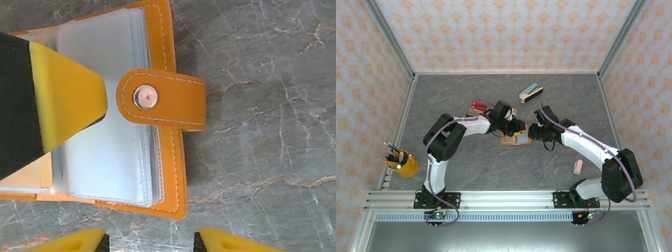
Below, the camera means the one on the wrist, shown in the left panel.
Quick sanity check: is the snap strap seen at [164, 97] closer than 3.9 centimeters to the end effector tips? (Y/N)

N

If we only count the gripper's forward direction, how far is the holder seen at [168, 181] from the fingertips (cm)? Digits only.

5.9

